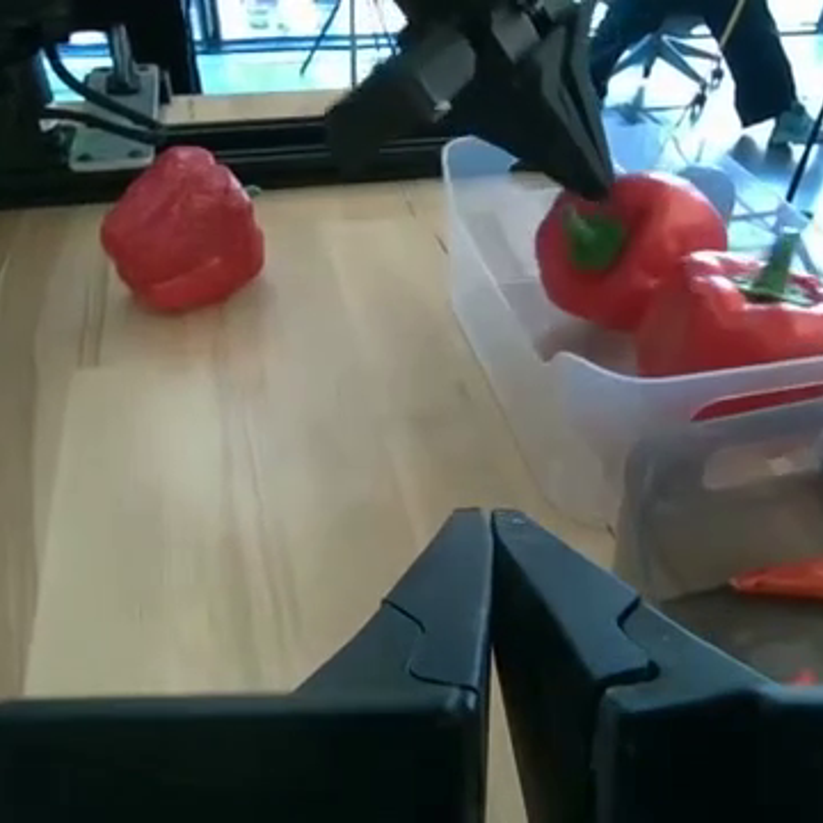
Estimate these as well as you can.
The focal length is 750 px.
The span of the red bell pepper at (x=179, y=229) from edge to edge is 2.9 in.
